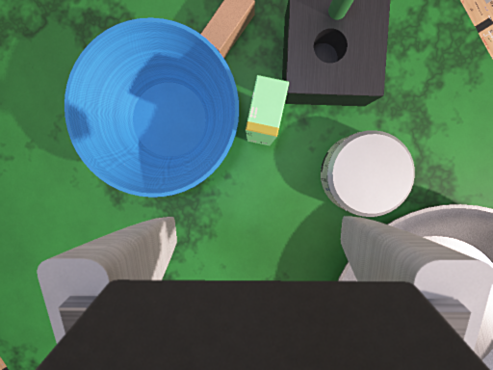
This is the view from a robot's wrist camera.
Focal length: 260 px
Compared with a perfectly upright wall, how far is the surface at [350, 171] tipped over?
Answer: 90°
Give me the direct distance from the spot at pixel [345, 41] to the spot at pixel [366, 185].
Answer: 13.6 centimeters
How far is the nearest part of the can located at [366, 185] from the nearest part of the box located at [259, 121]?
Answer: 6.0 centimeters
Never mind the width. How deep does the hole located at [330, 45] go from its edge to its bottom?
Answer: 2.9 centimeters
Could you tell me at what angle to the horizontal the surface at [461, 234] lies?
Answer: 29°
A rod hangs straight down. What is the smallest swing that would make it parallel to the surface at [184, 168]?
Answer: 36°
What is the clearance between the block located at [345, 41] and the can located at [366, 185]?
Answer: 3.0 centimeters
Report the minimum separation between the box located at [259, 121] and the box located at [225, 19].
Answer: 5.8 centimeters
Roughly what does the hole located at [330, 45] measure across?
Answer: 3.1 centimeters
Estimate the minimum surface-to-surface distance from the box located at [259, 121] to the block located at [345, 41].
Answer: 0.5 centimeters
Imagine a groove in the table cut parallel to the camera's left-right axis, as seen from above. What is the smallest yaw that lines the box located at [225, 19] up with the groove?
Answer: 54°
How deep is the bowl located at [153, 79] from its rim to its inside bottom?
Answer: 5.1 centimeters
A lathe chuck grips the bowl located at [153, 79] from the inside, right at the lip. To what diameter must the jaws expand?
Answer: 15.0 centimeters
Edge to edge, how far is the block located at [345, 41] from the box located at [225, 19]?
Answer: 3.2 centimeters
